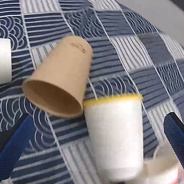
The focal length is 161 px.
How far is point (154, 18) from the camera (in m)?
0.596
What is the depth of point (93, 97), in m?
0.227
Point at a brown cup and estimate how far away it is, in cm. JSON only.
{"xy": [60, 78], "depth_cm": 15.4}
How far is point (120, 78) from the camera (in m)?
0.262
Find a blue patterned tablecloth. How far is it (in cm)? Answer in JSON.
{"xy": [44, 5], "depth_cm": 27.9}
